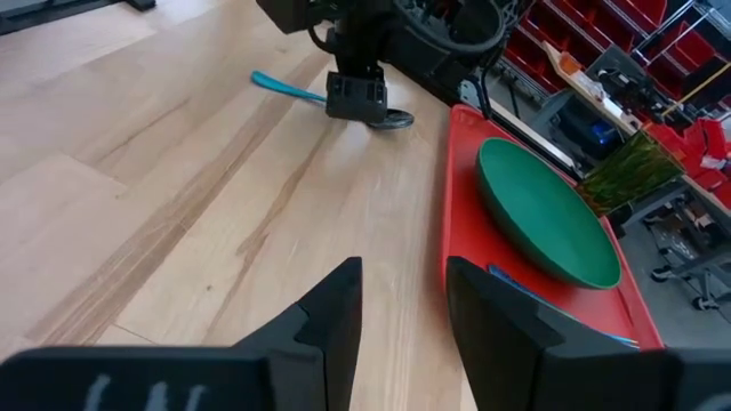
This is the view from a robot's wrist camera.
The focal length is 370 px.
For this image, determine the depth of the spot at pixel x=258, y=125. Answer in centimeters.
Its depth is about 34.5 cm.
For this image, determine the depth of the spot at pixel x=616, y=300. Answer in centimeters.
Its depth is about 51.2 cm.
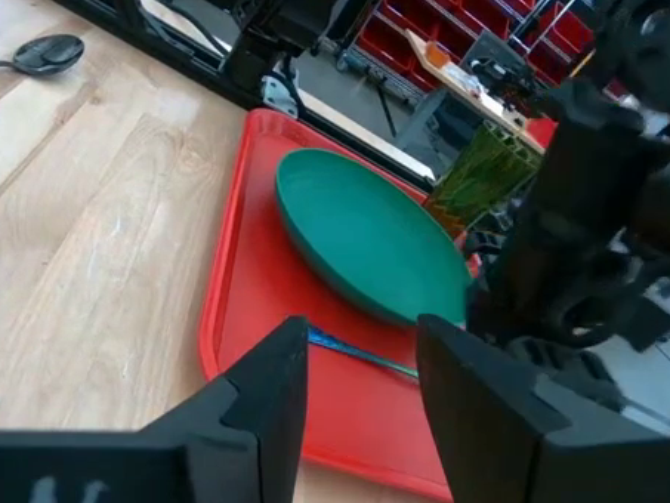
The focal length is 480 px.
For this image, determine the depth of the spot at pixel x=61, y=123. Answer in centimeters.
Its depth is about 37.9 cm.
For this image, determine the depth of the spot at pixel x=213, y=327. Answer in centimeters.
Its depth is about 30.1 cm.
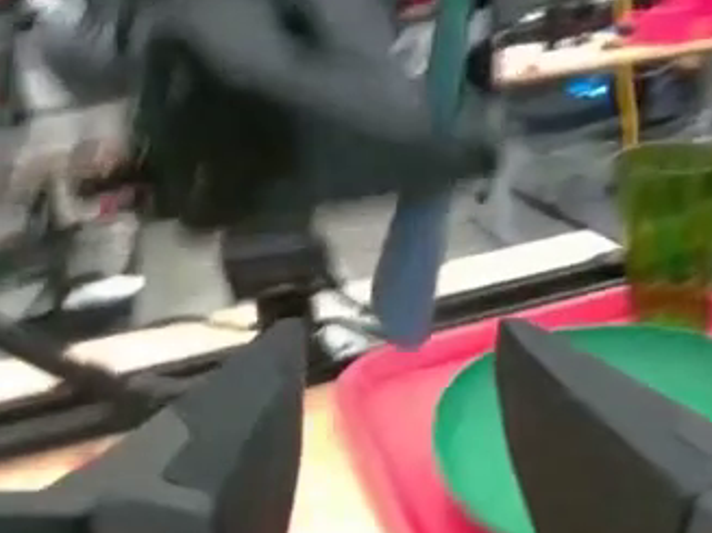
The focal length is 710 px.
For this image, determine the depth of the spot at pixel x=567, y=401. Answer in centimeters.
Its depth is about 8.1 cm.
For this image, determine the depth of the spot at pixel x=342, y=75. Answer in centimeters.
Its depth is about 14.7 cm.
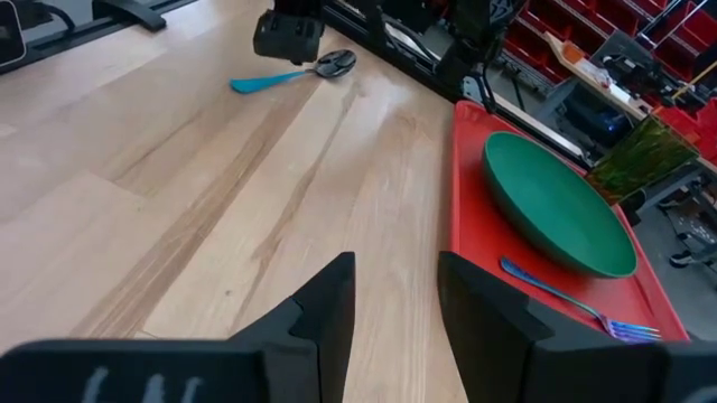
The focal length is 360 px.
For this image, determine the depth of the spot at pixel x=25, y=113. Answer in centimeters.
Its depth is about 24.5 cm.
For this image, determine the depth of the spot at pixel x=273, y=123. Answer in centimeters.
Its depth is about 36.4 cm.
